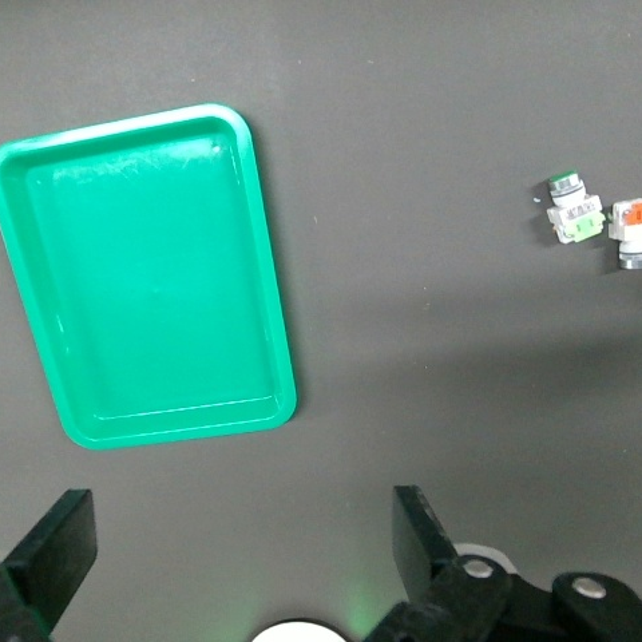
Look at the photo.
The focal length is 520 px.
What is the distance between the camera and the green tray at (133, 220)?
A: 36.4 cm
B: 53.4 cm
B
Can you estimate how wide the green tray at (133, 220) actually is?
A: 6.1 cm
B: 12.7 cm
C: 55.3 cm
D: 26.5 cm
D
